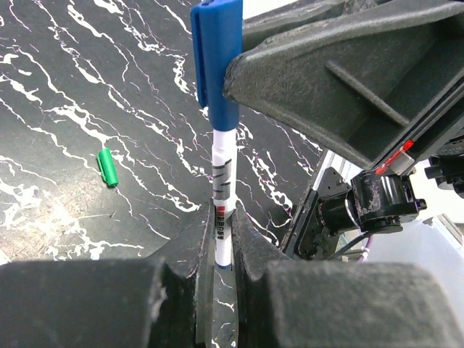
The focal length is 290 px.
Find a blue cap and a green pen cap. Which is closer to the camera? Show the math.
Blue cap: pixel (216, 19), depth ≈ 7.5 cm
Green pen cap: pixel (104, 157), depth ≈ 30.8 cm
Comparison: 7.5 < 30.8
Closer to the camera: blue cap
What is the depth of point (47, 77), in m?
0.315
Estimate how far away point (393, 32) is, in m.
0.098
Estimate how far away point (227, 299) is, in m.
0.339
